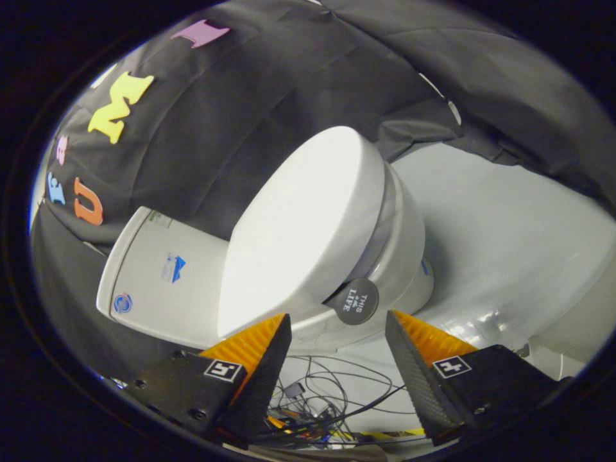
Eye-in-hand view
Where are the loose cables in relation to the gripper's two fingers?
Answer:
The loose cables are on the floor, visible between the two gripper fingers.
Depth check: is the surface at (x=441, y=254) in front of the surface at (x=223, y=97) from the camera's point of view?
Answer:
Yes
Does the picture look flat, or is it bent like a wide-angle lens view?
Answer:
Bent, with a fisheye look
What is the depth value of the black cloth wall located at (x=244, y=95)? Roughly is fine.
Answer:
0.66 meters
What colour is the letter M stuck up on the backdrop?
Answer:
Yellow
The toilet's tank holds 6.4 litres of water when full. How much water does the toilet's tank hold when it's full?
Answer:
The toilet's tank holds 6.4 litres when full.
